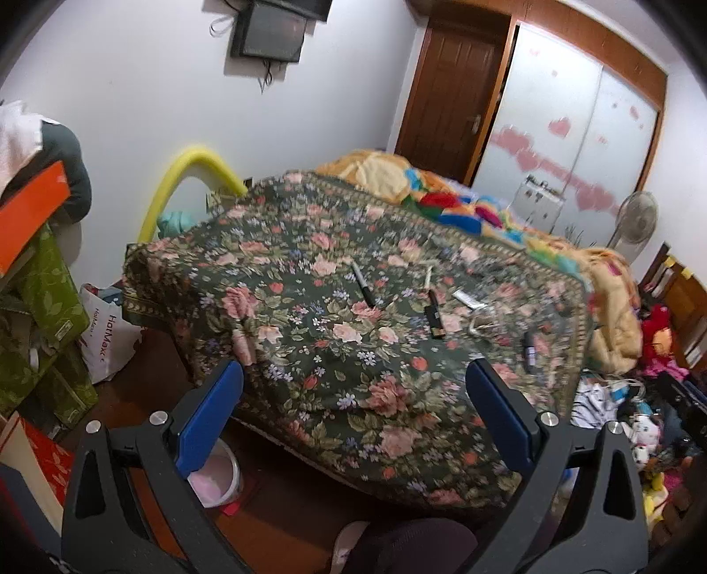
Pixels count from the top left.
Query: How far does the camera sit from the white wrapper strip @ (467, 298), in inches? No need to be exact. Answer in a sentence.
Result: The depth of the white wrapper strip @ (467, 298) is 21 inches.
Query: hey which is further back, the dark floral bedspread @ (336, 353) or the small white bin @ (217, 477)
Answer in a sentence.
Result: Comparing how far the dark floral bedspread @ (336, 353) and the small white bin @ (217, 477) are from the camera, the farther is the small white bin.
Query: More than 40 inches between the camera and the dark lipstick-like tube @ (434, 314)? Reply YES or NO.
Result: NO
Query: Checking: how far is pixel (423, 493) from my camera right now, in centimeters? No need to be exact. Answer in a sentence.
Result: Pixel (423, 493) appears at a camera distance of 32 centimeters.
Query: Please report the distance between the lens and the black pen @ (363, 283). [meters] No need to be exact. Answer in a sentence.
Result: The distance between the lens and the black pen @ (363, 283) is 0.51 meters.
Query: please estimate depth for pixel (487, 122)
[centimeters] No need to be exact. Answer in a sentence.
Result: Measured from the camera, pixel (487, 122) is 167 centimeters away.
